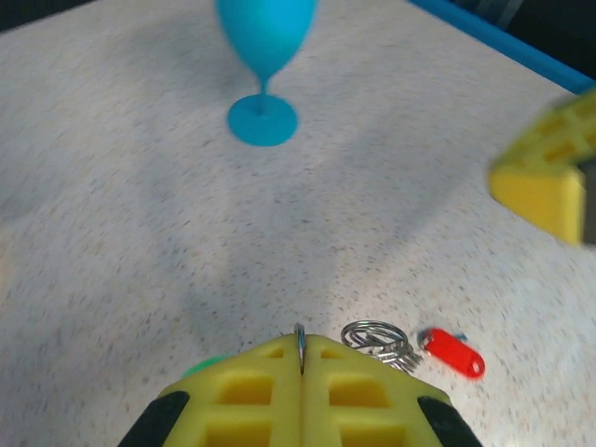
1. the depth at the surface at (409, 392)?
2.5 in.
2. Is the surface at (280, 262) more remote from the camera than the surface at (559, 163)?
Yes.
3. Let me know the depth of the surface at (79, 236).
11.6 in.
